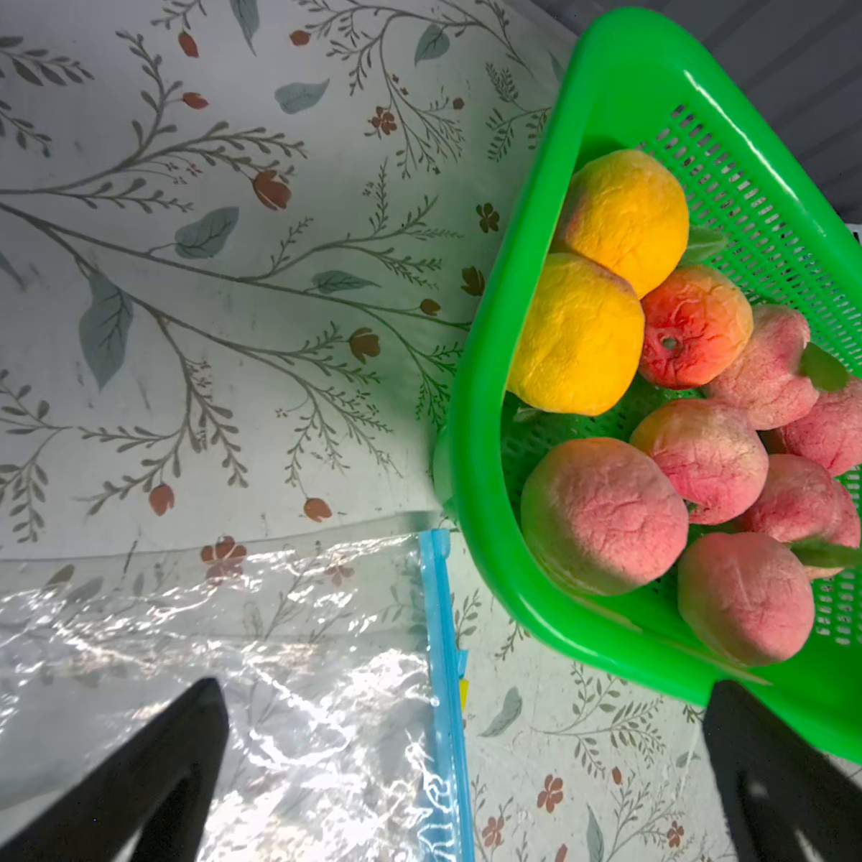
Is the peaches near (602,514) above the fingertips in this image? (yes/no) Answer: Yes.
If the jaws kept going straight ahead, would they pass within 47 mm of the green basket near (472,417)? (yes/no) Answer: Yes.
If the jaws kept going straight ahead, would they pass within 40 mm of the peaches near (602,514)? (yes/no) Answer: No.
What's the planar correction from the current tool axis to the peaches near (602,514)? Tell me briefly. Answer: Move the gripper 55 mm right and 34 mm down.
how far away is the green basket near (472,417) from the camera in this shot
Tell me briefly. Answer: Maybe 143 mm.
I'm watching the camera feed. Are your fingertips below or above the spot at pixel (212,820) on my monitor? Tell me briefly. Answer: In the image, the fingertips are above the spot at pixel (212,820).
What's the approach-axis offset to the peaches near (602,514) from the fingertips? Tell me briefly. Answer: 105 mm forward.
